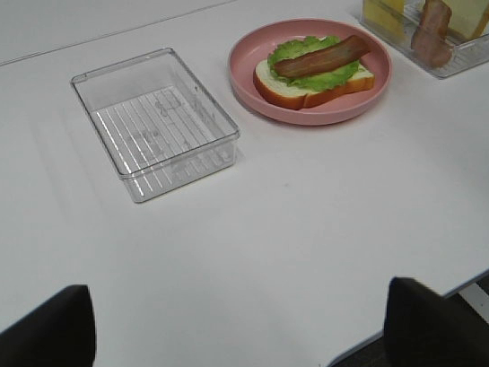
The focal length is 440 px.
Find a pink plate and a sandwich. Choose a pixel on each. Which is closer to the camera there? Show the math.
Pink plate: pixel (253, 48), depth: about 62.6 cm
Sandwich: pixel (311, 71), depth: about 55.4 cm
Comparison: 55.4 < 62.6
Answer: sandwich
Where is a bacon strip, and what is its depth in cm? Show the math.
Location: (333, 57)
Edges: (280, 74), (366, 44)
Apparent span = sqrt((366 - 280)^2 + (74 - 44)^2) = 91 px
Actual span: about 12.3 cm
Depth = focal length * actual span / apparent span = 440 * 12.3 / 91 = 59.5 cm
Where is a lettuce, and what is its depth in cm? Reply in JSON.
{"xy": [293, 48], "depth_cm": 59.8}
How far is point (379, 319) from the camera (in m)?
0.375
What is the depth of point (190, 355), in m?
0.359
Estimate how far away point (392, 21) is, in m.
0.624
